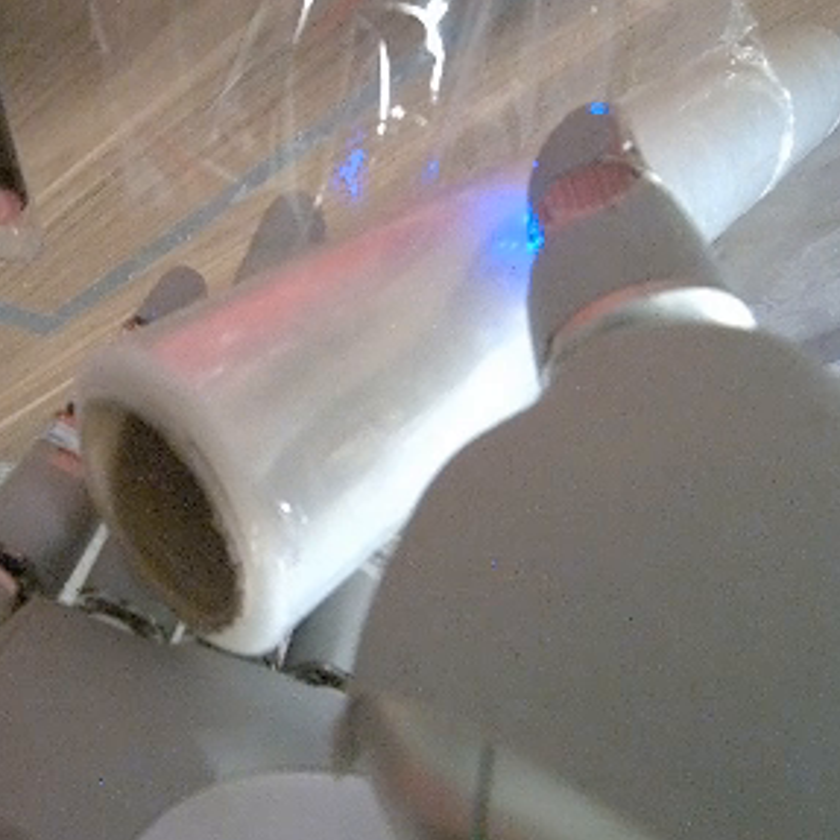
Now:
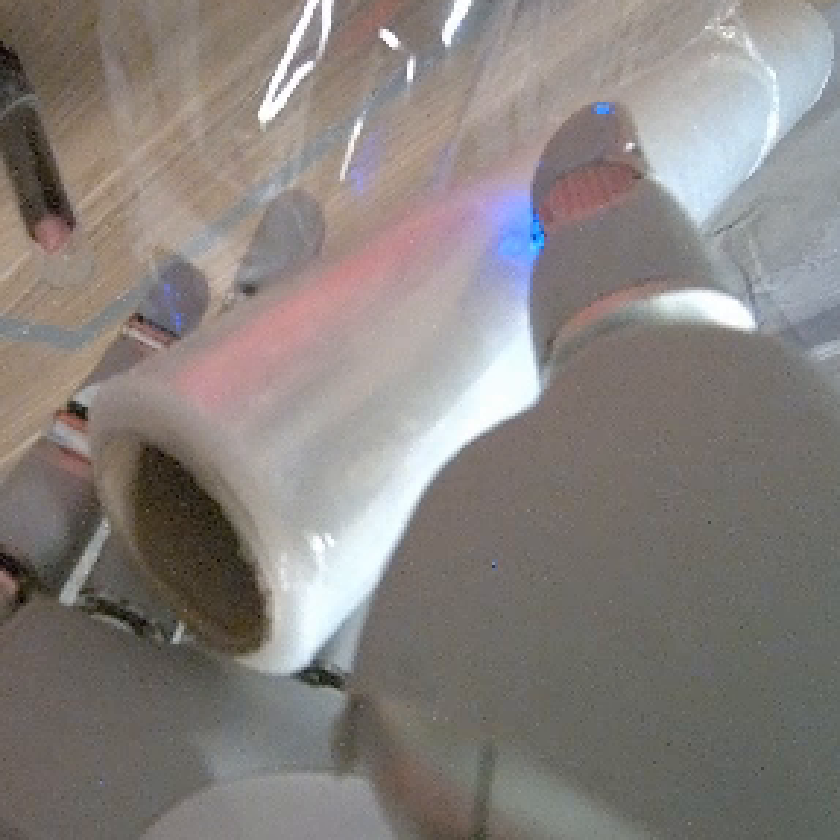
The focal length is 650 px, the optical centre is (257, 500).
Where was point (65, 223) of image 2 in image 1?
[17, 198]
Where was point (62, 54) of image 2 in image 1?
[32, 33]
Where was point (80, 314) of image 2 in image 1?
[51, 299]
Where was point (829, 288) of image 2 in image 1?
[784, 328]
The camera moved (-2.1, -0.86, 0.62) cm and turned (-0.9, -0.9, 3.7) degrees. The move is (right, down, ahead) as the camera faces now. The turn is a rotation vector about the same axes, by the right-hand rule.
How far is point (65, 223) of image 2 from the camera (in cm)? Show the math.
Match in image 1: (17, 198)
Lens distortion: small, but non-square pixels can throw off triangulation
Estimated depth ≈ 21.9 cm
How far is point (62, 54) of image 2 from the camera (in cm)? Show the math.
Match in image 1: (32, 33)
Lens distortion: small, but non-square pixels can throw off triangulation
Estimated depth ≈ 23.3 cm
